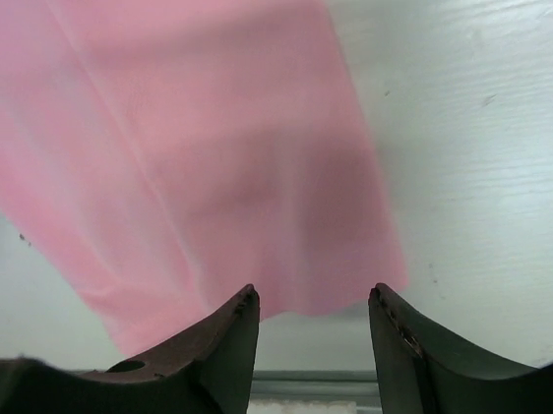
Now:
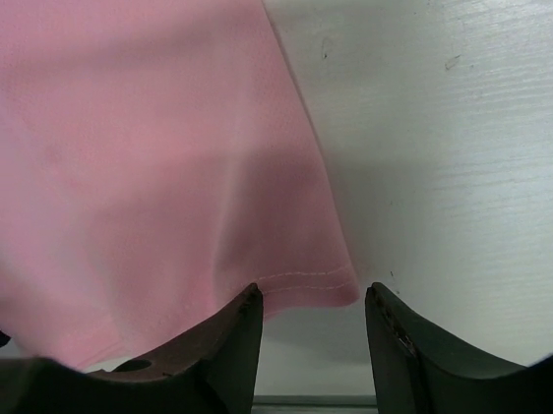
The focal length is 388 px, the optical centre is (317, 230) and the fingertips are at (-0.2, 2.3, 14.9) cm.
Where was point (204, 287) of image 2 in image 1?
[274, 270]
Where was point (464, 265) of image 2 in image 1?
[492, 258]
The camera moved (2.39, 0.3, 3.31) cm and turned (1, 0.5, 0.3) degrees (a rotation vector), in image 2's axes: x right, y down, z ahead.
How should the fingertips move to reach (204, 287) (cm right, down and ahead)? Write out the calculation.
In image 1: (274, 270)
Lens distortion: small
Without the rotation = (274, 270) rotated by (-1, -0.5, -0.3) degrees = (271, 277)
Disparity in x = 271 - 204 = 67 px
Pixels from centre = 271 - 317 = -46 px
Depth = (focal length * move right - pixels from centre * move ahead) / disparity = (388 * 2.39 - (-46) * 3.31) / 67 = (927.32 - (-152.26)) / 67 = 1079.58 / 67 = 16.1 cm
Right of the camera = (x - centre x) * depth / focal length = (204 - 317) * 16.1 / 388 = -4.7 cm
Down from the camera = (y - centre y) * depth / focal length = (287 - 230) * 16.1 / 388 = 2.4 cm
From the fingertips = (right, down, depth) - fingertips = (-4.7, 2.4, 16.1) - (-0.2, 2.3, 14.9) = (-4.5, 0.1, 1.2) cm
Would closing now pinch that exact spot? maybe
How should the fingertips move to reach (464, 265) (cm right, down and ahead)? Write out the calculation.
In image 1: (492, 258)
Lens distortion: small
Without the rotation = (492, 258) rotated by (-1, -0.5, -0.3) degrees = (488, 264)
Disparity in x = 488 - 464 = 24 px
Pixels from centre = 488 - 317 = 171 px
Depth = (focal length * move right - pixels from centre * move ahead) / disparity = (388 * 2.39 - 171 * 3.31) / 24 = (927.32 - 566.01) / 24 = 361.31 / 24 = 15.1 cm
Right of the camera = (x - centre x) * depth / focal length = (464 - 317) * 15.1 / 388 = 5.7 cm
Down from the camera = (y - centre y) * depth / focal length = (265 - 230) * 15.1 / 388 = 1.4 cm
From the fingertips = (right, down, depth) - fingertips = (5.7, 1.4, 15.1) - (-0.2, 2.3, 14.9) = (5.9, -0.9, 0.2) cm
Would closing now pinch that exact spot? no
